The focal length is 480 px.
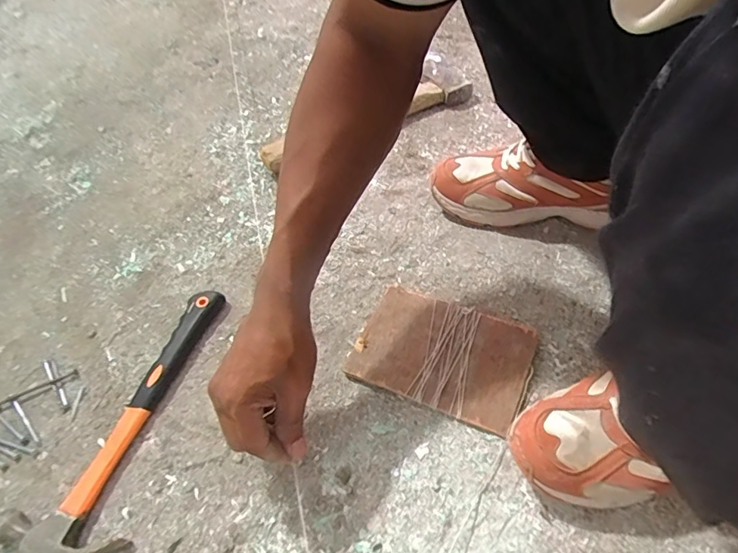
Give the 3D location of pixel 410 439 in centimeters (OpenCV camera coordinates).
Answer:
(4.2, 16.1, 46.8)

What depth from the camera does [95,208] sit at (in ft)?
2.29

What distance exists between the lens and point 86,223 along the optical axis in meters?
0.68

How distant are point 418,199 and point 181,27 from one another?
2.158ft

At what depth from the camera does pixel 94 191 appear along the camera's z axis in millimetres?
724

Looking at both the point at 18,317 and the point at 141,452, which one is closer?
the point at 141,452

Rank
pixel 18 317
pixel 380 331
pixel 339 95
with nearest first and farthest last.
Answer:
1. pixel 339 95
2. pixel 380 331
3. pixel 18 317

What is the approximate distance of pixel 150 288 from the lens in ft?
2.00

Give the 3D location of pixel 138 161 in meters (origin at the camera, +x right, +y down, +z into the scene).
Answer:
(-0.354, -0.178, 0.750)

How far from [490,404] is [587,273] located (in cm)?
21.2

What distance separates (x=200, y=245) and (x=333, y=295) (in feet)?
0.66

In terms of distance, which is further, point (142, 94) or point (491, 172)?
point (142, 94)

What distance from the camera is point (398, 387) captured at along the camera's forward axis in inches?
19.31

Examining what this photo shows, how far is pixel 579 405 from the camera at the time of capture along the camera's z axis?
0.41 m

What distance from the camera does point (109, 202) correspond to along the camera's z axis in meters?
0.70

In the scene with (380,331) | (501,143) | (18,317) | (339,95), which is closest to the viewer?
(339,95)

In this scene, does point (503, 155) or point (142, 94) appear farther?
point (142, 94)

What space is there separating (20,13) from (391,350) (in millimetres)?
1091

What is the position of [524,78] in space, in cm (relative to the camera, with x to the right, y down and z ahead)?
(15.0, -19.1, 45.1)

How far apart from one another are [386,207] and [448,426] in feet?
0.99

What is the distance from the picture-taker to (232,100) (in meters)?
0.80

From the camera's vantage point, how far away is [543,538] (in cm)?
40.6

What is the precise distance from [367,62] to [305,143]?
3.19 inches
